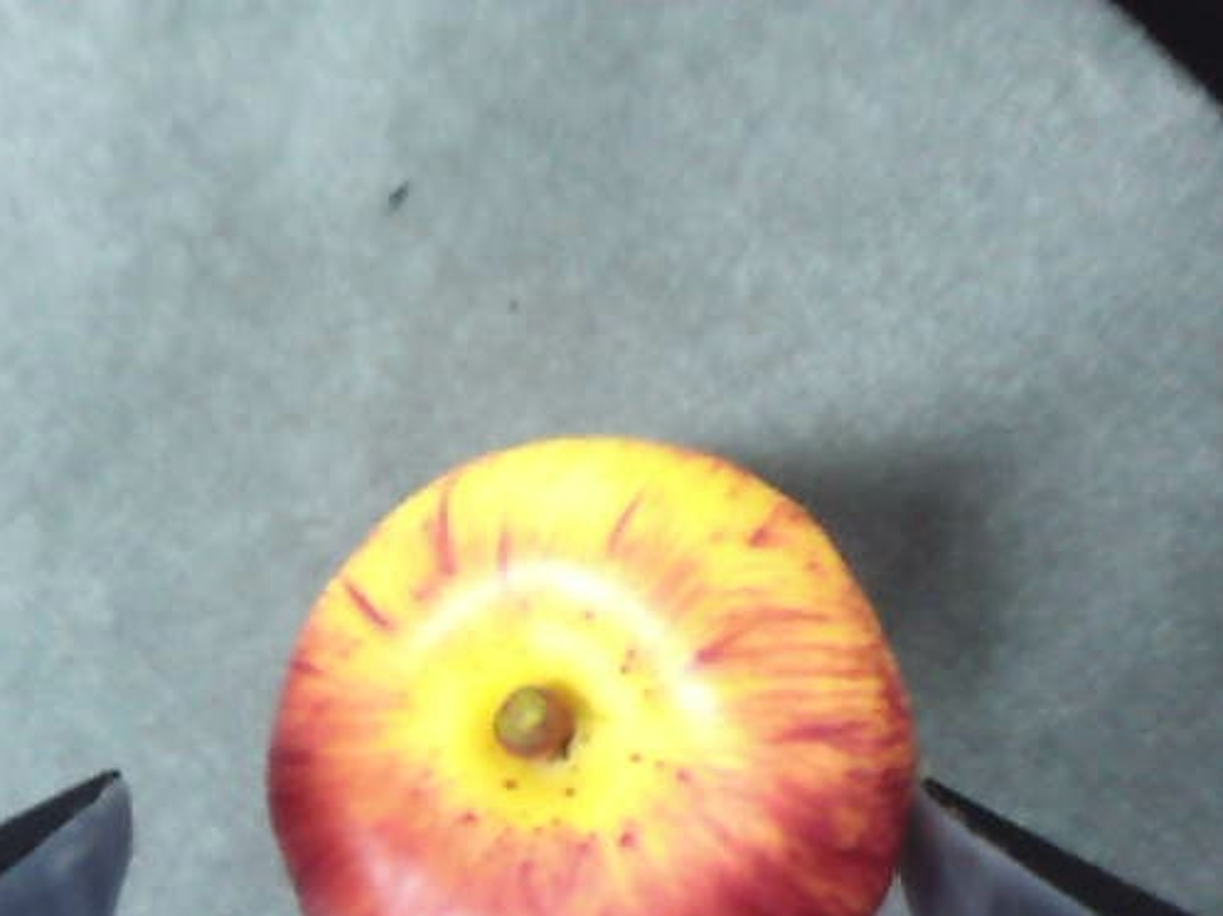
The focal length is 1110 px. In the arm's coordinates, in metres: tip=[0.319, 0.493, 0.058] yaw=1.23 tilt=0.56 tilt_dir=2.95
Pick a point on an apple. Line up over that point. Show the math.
Apple: pixel (589, 759)
Where the gripper would land: (525, 801)
Offset right in the image ≈ 0.009 m
Offset up in the image ≈ 0.005 m
Image right, in the arm's axes = (cos(yaw), sin(yaw)) = (cos(1.23), sin(1.23)) = (0.334, 0.942)
Image up, in the arm's axes = (-sin(yaw), cos(yaw)) = (-0.942, 0.334)
Move = offset right · image right + offset up · image up = 0.009 · (0.334, 0.942) + 0.005 · (-0.942, 0.334) = (-0.002, 0.010) m
Goal = tip + move = (0.319, 0.493) + (-0.002, 0.010) = (0.317, 0.503) m
Length of the move = √((-0.002)² + 0.010²) = 0.010 m
Lined up before moving (within 0.02 m)? 0.010 < 0.02, so yes
